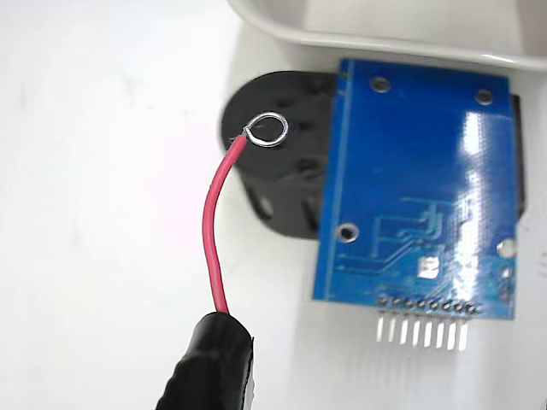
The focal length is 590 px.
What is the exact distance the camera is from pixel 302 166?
0.860ft

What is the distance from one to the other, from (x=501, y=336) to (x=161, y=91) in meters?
0.266

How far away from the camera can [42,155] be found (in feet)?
1.251

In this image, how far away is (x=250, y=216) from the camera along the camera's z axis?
0.341 m

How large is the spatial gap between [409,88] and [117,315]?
207 millimetres

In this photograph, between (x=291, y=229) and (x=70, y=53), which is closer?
(x=291, y=229)

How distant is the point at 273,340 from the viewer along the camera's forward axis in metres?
0.311

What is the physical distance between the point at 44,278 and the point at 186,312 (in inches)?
4.01

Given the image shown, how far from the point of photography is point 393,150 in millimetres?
253

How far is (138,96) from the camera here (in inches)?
15.24

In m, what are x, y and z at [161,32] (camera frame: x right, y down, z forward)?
(-0.094, -0.128, 0.407)

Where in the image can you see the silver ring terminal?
(267, 130)

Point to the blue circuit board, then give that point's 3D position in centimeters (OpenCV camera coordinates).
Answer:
[420, 179], at (5.6, -1.2, 24.9)

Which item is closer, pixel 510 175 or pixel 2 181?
pixel 510 175

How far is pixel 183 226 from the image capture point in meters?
0.345

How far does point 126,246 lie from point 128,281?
2.3 cm

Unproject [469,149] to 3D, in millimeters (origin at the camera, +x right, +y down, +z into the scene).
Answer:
(80, -25, 249)

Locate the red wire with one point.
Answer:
(209, 230)

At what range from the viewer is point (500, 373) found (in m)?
0.286

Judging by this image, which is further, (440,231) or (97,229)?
(97,229)
